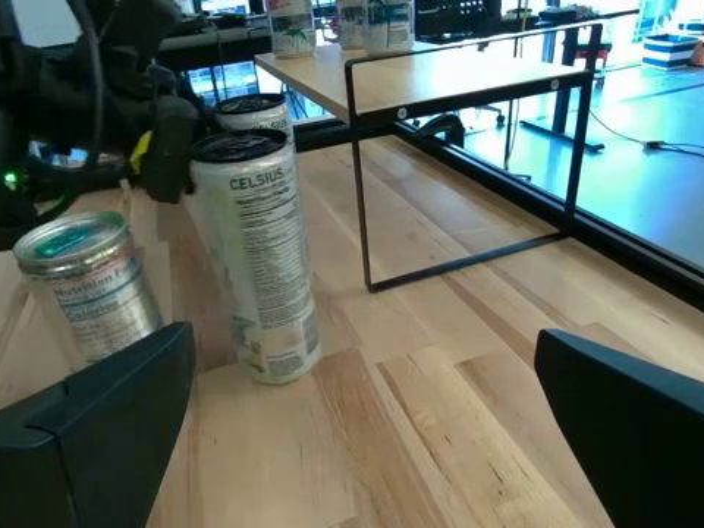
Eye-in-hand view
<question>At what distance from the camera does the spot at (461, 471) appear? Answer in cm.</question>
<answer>The depth is 25 centimetres.</answer>
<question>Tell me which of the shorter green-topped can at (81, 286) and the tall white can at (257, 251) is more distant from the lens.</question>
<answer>Farther: the tall white can</answer>
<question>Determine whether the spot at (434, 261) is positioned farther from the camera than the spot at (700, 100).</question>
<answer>no</answer>
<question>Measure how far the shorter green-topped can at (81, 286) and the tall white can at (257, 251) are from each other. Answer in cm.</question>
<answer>Roughly 9 centimetres.</answer>
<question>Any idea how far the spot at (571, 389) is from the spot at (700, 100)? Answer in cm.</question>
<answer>Straight line: 463 centimetres.</answer>
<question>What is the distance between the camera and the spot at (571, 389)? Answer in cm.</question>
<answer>Around 10 centimetres.</answer>
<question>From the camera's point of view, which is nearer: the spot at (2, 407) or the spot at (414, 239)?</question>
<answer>The spot at (2, 407) is the nearer one.</answer>
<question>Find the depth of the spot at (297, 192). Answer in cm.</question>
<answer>I'd estimate 26 centimetres.</answer>
